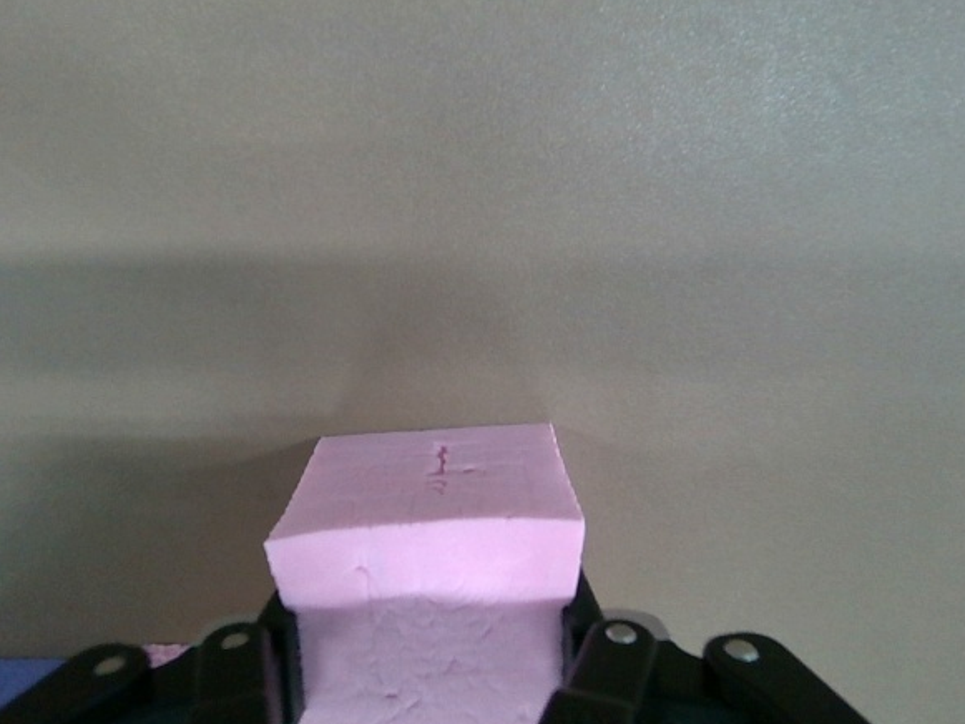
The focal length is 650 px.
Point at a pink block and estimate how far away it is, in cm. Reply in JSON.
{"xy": [422, 548], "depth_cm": 12.0}
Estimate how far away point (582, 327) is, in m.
0.172
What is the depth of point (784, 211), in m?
0.167
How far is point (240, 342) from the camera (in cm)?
17.1
